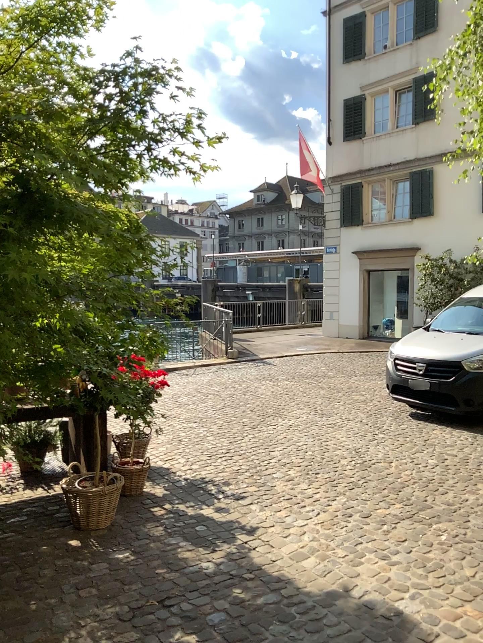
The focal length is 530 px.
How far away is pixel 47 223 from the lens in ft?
6.53

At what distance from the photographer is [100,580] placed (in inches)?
115

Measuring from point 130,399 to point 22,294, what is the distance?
85 centimetres

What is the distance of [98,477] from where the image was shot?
3922 mm

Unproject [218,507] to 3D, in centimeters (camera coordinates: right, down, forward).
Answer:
(-18, 142, 403)

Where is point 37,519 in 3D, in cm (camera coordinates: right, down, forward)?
(-144, 141, 376)

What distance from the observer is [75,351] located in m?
2.57

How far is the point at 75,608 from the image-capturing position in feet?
8.66

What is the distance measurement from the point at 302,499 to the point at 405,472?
1.06 m

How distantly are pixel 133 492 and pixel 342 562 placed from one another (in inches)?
74.1

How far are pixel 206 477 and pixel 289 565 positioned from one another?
5.86 feet

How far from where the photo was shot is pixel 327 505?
13.0 ft

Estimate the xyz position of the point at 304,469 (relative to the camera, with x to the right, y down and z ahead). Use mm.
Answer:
(560, 1359, 4832)

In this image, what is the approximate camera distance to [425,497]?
13.3 feet

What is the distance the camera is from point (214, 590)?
9.15ft

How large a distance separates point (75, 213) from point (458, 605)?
99.7 inches

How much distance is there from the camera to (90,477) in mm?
3977
